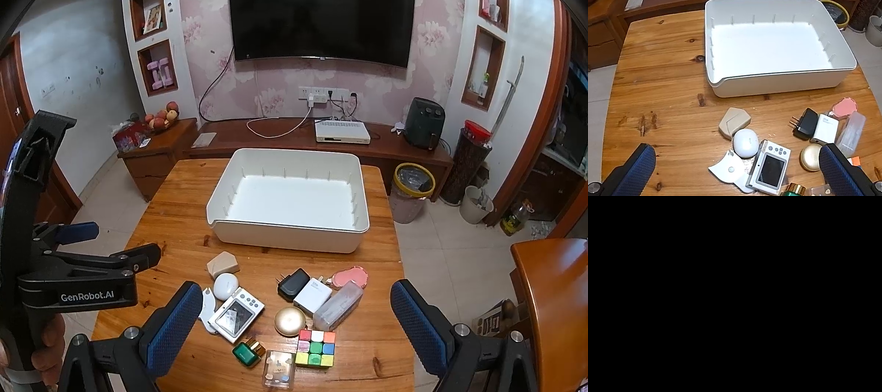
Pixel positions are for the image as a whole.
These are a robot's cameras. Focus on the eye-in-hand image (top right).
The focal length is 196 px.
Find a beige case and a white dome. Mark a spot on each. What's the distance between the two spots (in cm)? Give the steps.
Beige case: pixel (734, 122), depth ~ 35.1 cm
White dome: pixel (745, 143), depth ~ 33.3 cm
Difference in the image plane ~ 3.9 cm
Depth difference = 35.1 - 33.3 = 1.8 cm
Distance = sqrt(difference in the image plane**2 + depth difference**2) = sqrt(3.9**2 + 1.8**2) = 4.3 cm
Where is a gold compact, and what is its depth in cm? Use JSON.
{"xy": [811, 156], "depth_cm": 32.3}
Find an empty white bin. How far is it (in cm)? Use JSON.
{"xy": [802, 80], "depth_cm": 36.0}
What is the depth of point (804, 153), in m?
0.330
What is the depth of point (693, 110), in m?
0.388
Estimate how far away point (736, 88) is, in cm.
36.3
